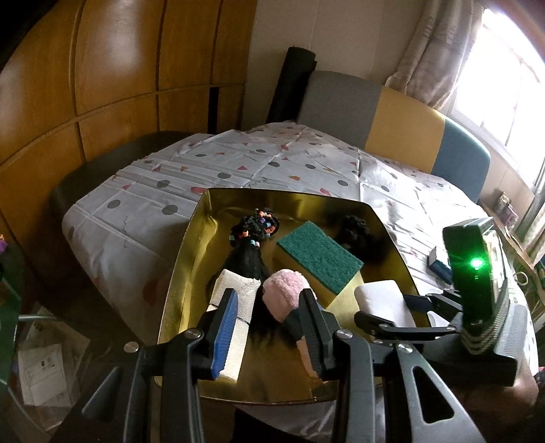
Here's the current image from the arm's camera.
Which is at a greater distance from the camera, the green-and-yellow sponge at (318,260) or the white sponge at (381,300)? green-and-yellow sponge
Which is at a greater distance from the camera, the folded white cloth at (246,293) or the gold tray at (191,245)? gold tray
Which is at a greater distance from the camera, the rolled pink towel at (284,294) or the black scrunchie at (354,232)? black scrunchie
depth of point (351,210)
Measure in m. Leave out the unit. 0.337
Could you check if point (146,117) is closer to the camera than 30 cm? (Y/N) N
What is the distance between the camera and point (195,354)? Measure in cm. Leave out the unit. 6.8
